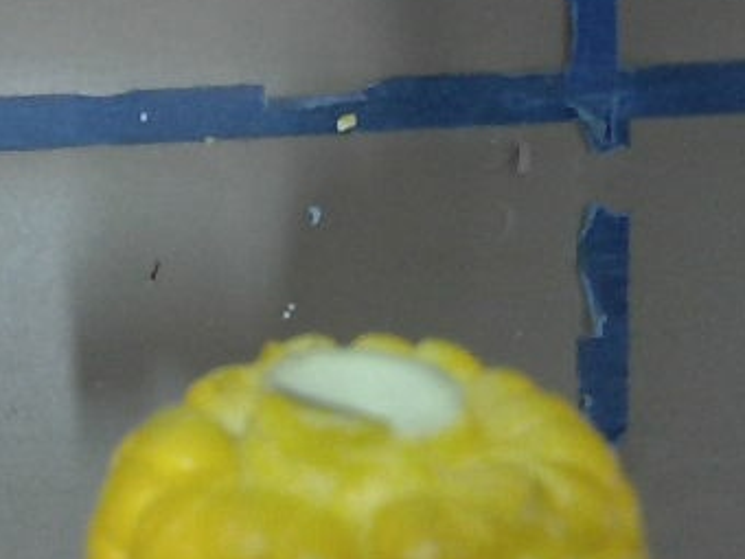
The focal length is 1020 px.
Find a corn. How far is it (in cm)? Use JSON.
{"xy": [375, 518], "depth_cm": 9.9}
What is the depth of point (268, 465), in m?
0.105
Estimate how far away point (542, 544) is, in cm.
10.1
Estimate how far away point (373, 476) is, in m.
0.104
